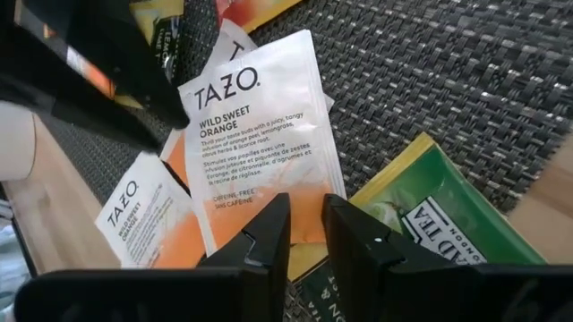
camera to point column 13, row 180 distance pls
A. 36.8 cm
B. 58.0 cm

A

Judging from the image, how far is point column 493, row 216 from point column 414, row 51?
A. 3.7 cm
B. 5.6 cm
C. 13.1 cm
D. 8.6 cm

B

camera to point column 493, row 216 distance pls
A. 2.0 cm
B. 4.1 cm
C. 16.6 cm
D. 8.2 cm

D

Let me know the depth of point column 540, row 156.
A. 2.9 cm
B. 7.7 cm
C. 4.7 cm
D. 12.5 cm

B

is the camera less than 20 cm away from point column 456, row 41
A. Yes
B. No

A

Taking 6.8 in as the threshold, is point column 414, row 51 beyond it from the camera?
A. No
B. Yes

A

